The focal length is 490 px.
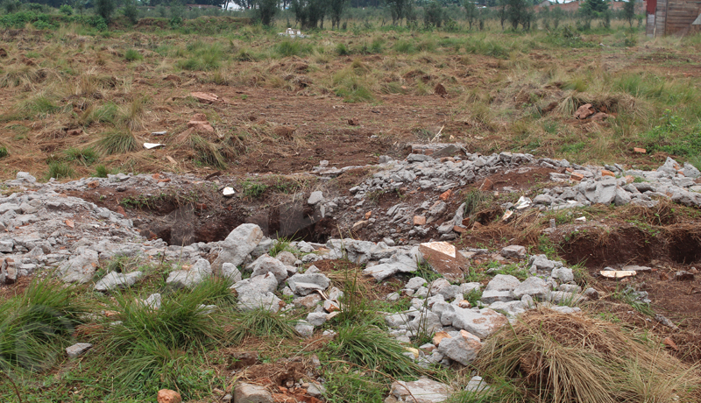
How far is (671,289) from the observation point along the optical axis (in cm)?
277

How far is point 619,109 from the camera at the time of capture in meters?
6.64

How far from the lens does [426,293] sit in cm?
271

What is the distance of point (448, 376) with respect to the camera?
2057mm

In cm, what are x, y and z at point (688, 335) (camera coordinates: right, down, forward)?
(160, 63, 233)

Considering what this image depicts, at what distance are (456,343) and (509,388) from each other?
30 cm

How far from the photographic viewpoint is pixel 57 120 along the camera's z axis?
22.3 ft

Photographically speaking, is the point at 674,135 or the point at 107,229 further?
the point at 674,135

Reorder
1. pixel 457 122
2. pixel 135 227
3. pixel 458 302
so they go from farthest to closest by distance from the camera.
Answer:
pixel 457 122 > pixel 135 227 > pixel 458 302

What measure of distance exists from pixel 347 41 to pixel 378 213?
552 inches

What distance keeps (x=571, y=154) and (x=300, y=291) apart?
3816 millimetres

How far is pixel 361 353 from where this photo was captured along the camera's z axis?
2170 mm

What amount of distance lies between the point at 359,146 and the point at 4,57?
1040 cm

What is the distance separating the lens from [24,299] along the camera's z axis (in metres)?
2.21

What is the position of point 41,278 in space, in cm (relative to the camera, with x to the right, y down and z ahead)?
(-169, 42, 269)

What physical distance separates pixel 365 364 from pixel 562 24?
29.1 m

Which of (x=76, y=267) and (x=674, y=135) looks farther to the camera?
(x=674, y=135)

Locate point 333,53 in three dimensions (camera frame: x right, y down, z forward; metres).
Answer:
(-0.49, -4.22, 14.03)

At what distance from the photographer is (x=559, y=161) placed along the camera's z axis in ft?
15.5

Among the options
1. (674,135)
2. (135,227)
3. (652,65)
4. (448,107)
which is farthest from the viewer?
(652,65)

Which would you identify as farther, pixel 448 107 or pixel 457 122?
pixel 448 107

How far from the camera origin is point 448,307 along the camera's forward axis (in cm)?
242

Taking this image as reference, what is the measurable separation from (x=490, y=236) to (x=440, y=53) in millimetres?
12473
